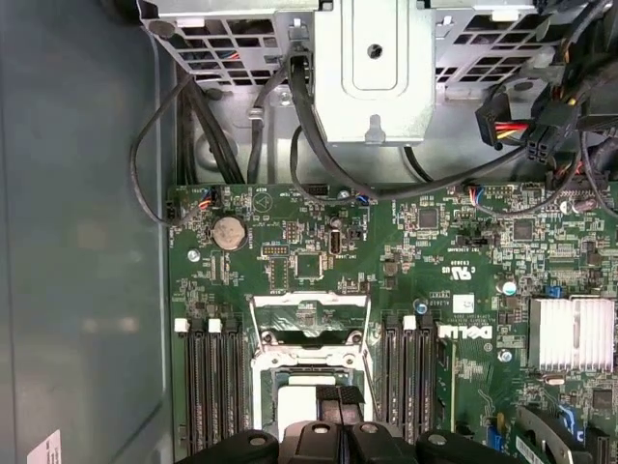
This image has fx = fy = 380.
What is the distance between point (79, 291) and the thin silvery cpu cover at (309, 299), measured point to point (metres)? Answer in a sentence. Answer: The Euclidean distance from point (79, 291) to the thin silvery cpu cover at (309, 299) measures 0.124 metres.
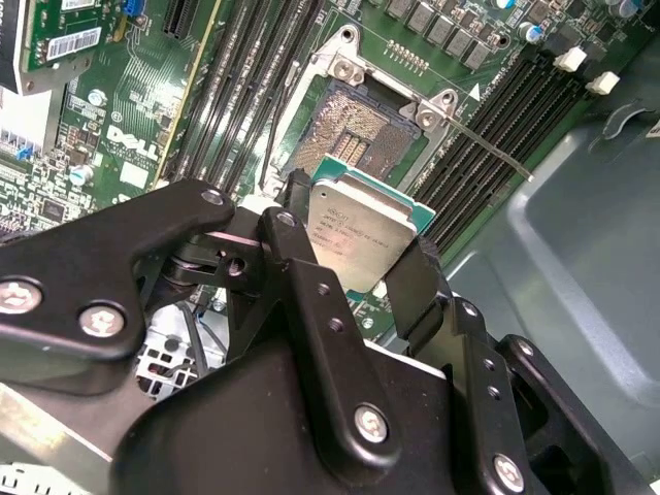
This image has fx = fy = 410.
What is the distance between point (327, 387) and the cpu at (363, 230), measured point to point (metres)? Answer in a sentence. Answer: The Euclidean distance from point (327, 387) to the cpu at (363, 230) measures 0.090 metres.
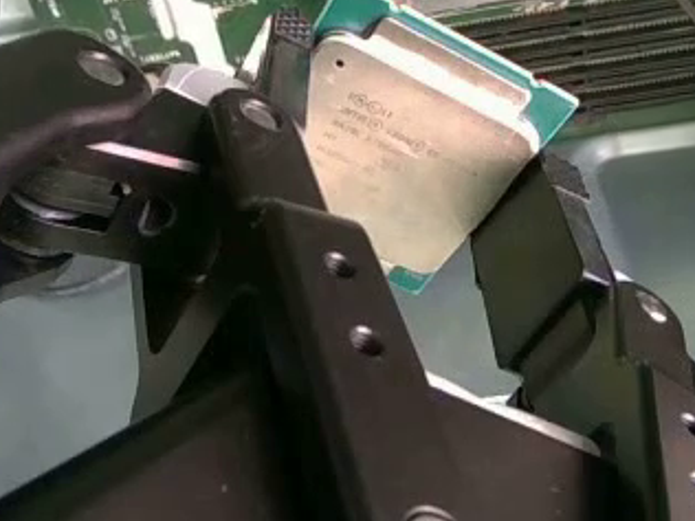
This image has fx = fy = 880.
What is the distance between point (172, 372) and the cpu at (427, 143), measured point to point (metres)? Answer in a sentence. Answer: The Euclidean distance from point (172, 372) to the cpu at (427, 143) measures 0.064 metres.
